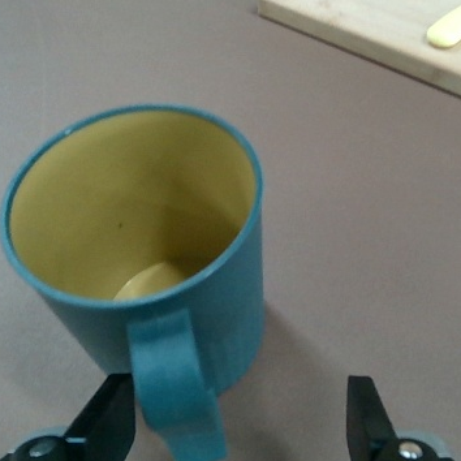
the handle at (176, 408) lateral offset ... left 0.6 inches
